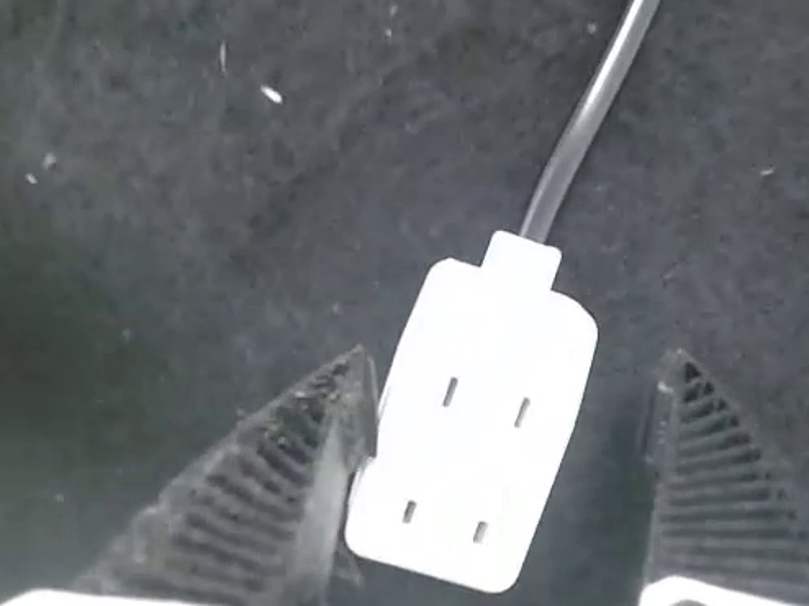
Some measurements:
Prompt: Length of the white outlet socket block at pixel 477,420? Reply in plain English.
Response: 0.054 meters.

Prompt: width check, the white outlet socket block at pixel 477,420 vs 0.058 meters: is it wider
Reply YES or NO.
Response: NO

